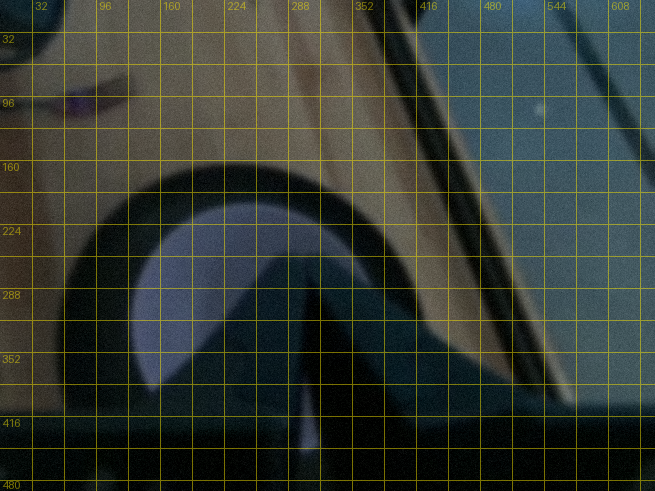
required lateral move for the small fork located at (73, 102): Left.
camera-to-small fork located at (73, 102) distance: 51 cm.
